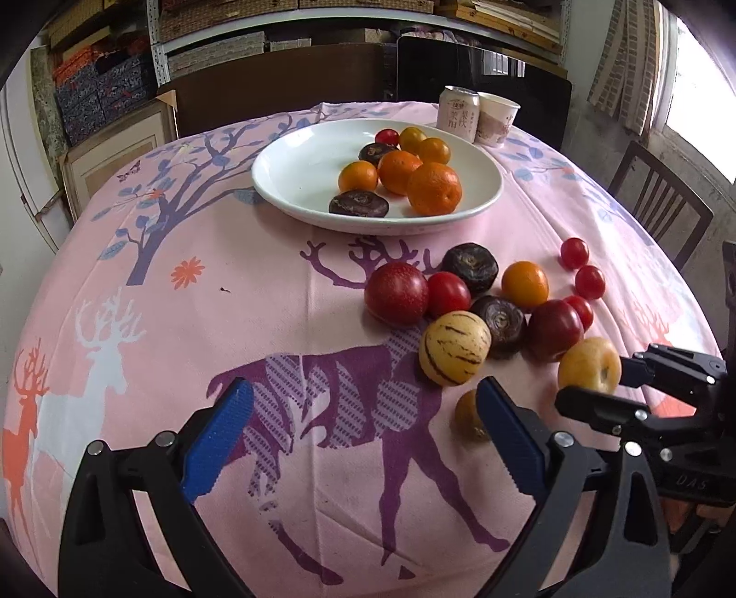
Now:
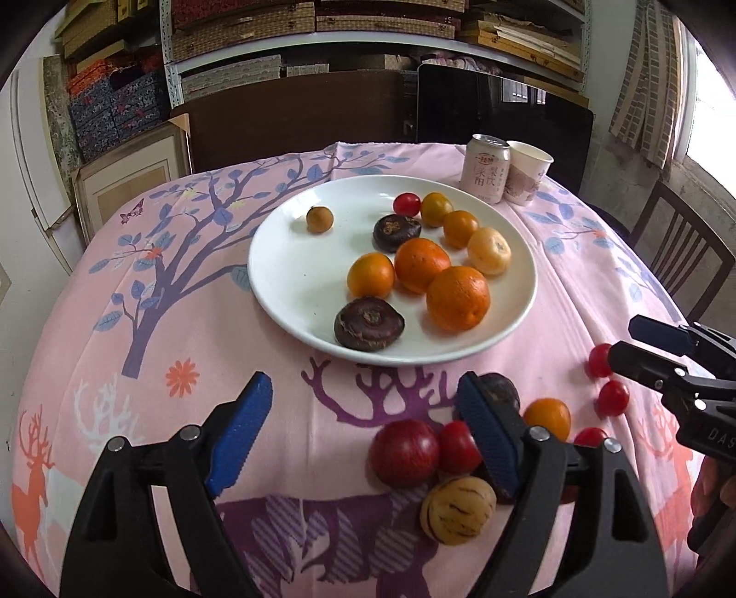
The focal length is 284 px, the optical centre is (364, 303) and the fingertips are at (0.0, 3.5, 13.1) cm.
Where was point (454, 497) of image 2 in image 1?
[449, 321]
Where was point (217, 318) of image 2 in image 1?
[221, 225]
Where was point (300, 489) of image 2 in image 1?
[300, 346]
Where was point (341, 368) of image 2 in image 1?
[335, 248]
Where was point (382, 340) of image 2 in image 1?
[370, 213]
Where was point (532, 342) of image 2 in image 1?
[506, 235]
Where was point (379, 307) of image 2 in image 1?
[367, 194]
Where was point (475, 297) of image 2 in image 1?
[448, 181]
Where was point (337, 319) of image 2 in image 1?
[331, 201]
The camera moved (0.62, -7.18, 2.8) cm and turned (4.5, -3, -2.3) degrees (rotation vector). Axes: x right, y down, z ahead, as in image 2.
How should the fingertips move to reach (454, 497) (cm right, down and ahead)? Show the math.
In image 1: (449, 321)
Lens distortion: too large to triangulate
Depth by eye ≈ 10.8 cm
Right of the camera ≈ 4.4 cm
Down from the camera ≈ 9.3 cm
Offset = (right, down, depth) - fingertips = (4.4, 9.3, 10.8) - (0.0, 3.5, 13.1) = (4.4, 5.8, -2.3) cm
Between the fingers? no
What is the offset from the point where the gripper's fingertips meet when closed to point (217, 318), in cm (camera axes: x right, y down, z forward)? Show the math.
In image 1: (221, 225)
Lens distortion: too large to triangulate
Depth by eye ≈ 21.9 cm
Right of the camera ≈ -12.5 cm
Down from the camera ≈ 1.3 cm
Offset = (right, down, depth) - fingertips = (-12.5, 1.3, 21.9) - (0.0, 3.5, 13.1) = (-12.5, -2.2, 8.8) cm
Between the fingers? no
